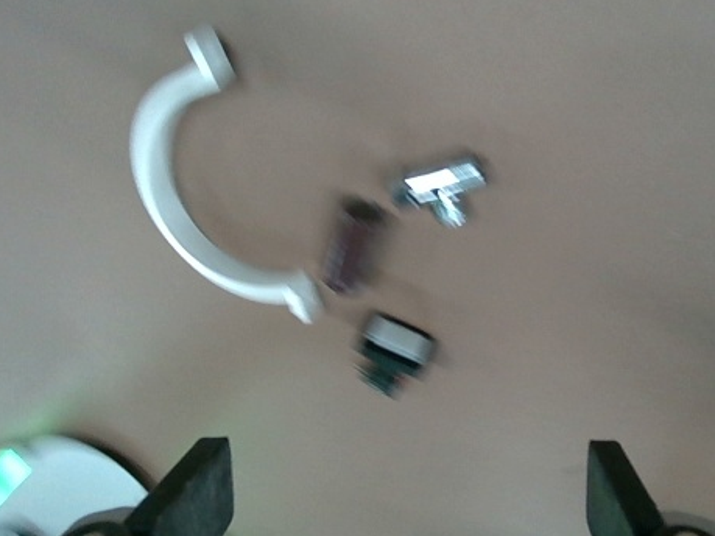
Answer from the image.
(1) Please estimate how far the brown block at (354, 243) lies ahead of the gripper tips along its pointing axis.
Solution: 0.233m
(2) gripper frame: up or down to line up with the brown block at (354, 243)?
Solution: up
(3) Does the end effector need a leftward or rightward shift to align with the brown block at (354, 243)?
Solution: left
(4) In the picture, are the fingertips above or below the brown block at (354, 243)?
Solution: below
